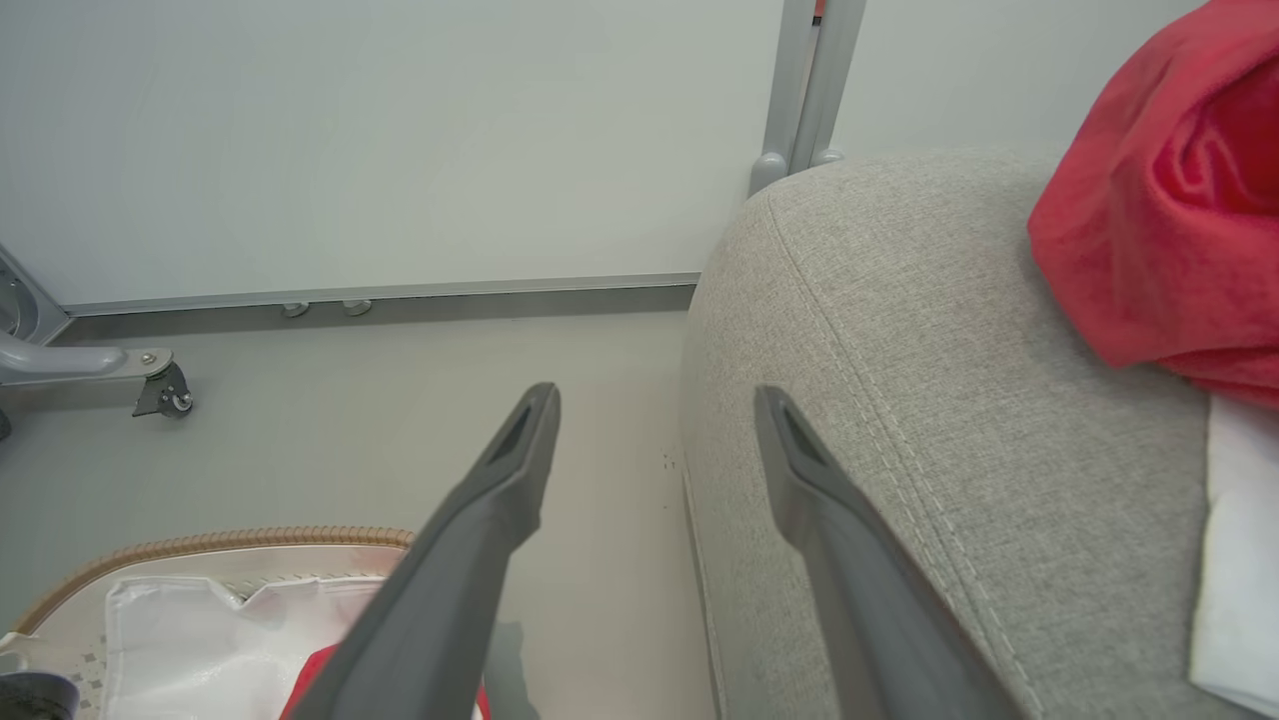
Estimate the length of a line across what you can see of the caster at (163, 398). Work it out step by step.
True size ≈ 5.7 cm
Endpoints: (162, 415), (165, 368)
Size in the image = √((165 − 162)² + (415 − 368)²) = 47 px
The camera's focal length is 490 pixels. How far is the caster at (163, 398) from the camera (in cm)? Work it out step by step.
Distance from the camera = focal length × true size / size in the image = 490 × 5.7 / 47 = 59.4 cm
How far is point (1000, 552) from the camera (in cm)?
13.3
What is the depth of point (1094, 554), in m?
0.12
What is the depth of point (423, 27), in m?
0.45
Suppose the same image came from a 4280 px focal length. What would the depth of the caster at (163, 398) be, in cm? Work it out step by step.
Distance from the camera = focal length × true size / size in the image = 4280 × 5.7 / 47 = 519.1 cm
